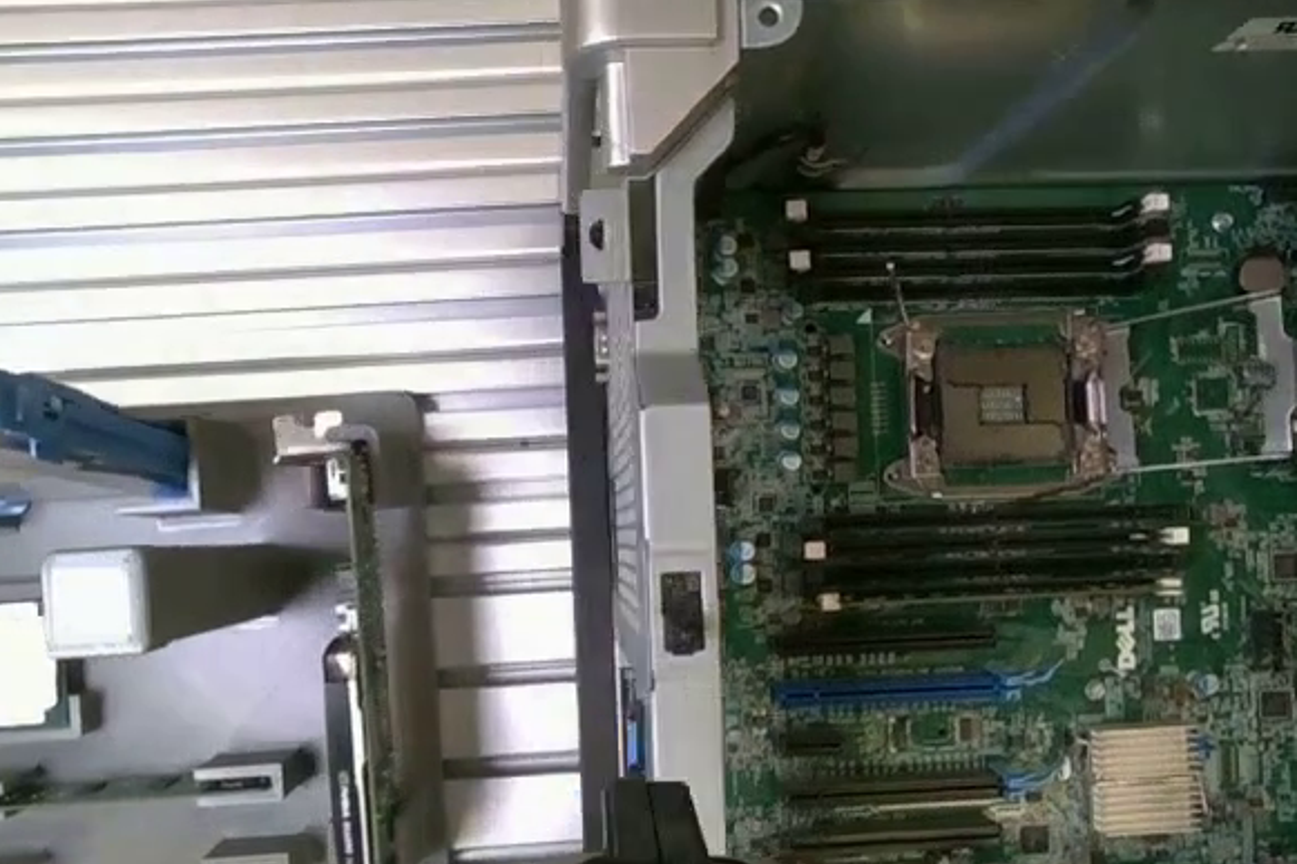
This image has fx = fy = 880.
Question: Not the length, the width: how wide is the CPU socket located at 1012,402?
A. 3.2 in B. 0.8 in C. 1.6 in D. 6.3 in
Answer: A. 3.2 in

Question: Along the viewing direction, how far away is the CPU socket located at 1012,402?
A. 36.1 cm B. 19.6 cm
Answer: A. 36.1 cm

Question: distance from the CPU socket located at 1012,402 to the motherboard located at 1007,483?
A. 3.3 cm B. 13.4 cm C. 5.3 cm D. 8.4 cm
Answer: A. 3.3 cm

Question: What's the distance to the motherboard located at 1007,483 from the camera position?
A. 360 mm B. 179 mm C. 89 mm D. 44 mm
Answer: A. 360 mm

